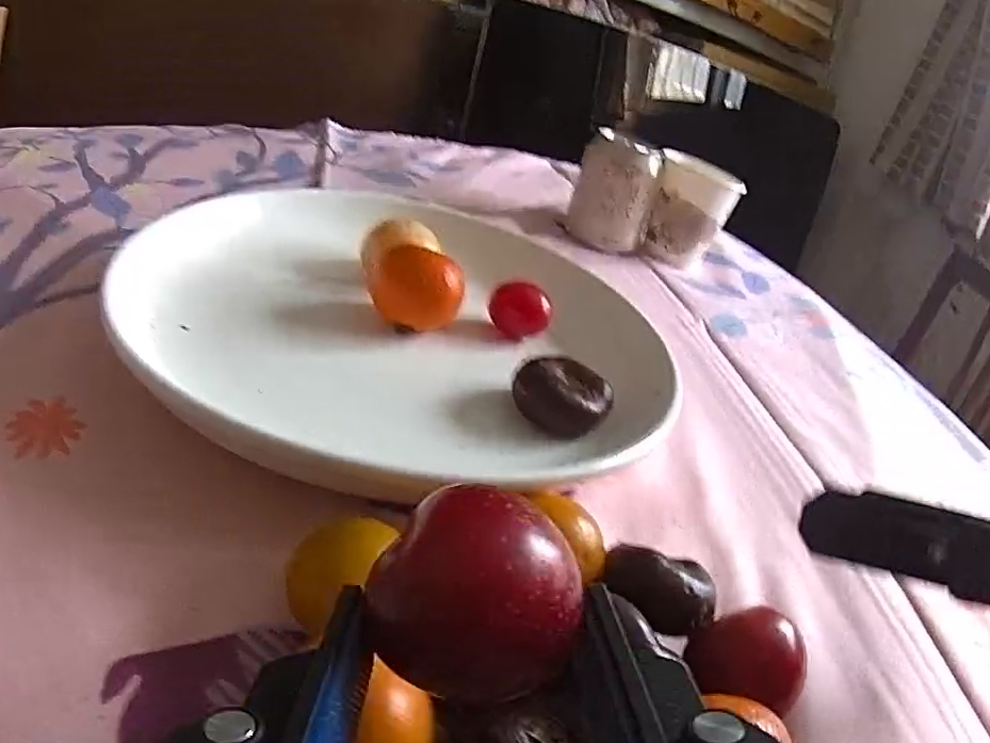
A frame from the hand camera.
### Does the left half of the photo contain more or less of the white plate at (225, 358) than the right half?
more

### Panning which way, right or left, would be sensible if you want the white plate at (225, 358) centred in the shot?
left

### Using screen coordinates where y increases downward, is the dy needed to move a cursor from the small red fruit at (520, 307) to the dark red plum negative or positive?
positive

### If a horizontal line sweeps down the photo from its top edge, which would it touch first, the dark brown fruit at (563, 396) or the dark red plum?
the dark brown fruit

